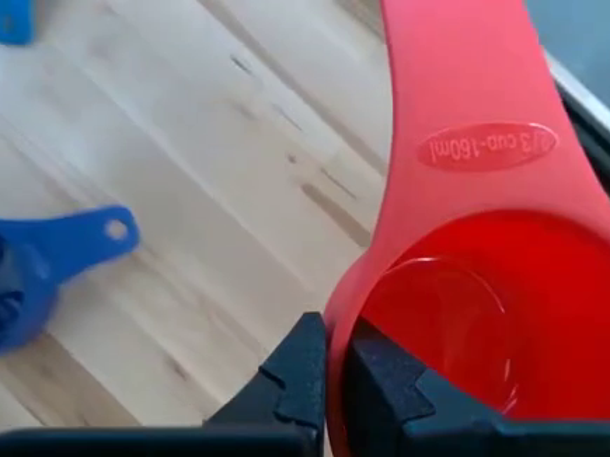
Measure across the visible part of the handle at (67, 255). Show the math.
True size ≈ 3.4 cm
Endpoints: (62, 217), (70, 278)
Apparent size = √((70 − 62)² + (278 − 217)²) = 62 px
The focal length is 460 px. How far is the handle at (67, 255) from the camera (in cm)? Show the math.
Depth = focal length × true size ÷ apparent size = 460 × 3.4 ÷ 62 = 25.2 cm
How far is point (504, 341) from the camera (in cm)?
13.1
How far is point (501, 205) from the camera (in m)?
0.09
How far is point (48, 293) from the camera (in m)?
0.24
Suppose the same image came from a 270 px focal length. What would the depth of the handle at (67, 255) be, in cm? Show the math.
Depth = focal length × true size ÷ apparent size = 270 × 3.4 ÷ 62 = 14.8 cm
